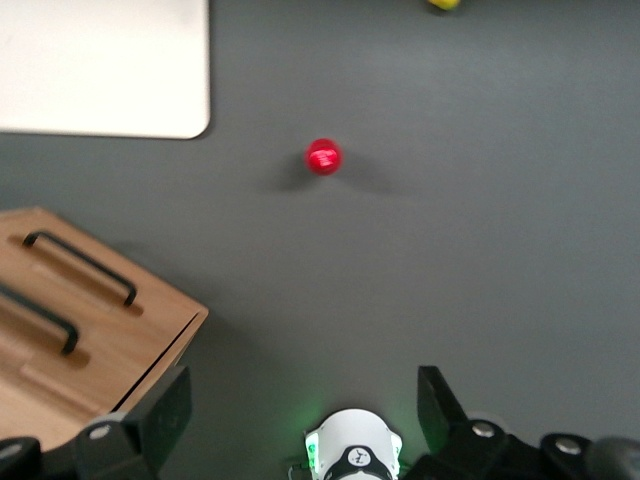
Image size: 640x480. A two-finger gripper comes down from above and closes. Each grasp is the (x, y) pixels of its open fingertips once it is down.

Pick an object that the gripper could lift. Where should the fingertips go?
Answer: [[305, 174], [343, 142]]

